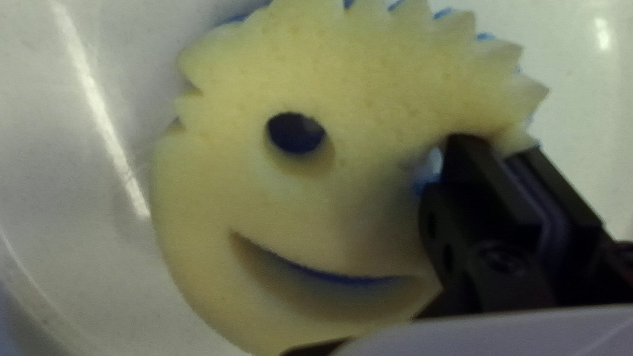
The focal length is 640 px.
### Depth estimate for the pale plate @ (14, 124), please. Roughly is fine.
182 mm

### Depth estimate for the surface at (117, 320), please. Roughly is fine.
212 mm

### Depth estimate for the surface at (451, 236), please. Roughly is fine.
134 mm

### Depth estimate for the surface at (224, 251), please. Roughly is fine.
162 mm

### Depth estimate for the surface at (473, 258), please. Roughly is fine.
117 mm

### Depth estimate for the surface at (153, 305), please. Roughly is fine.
213 mm

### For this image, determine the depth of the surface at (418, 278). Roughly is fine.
172 mm

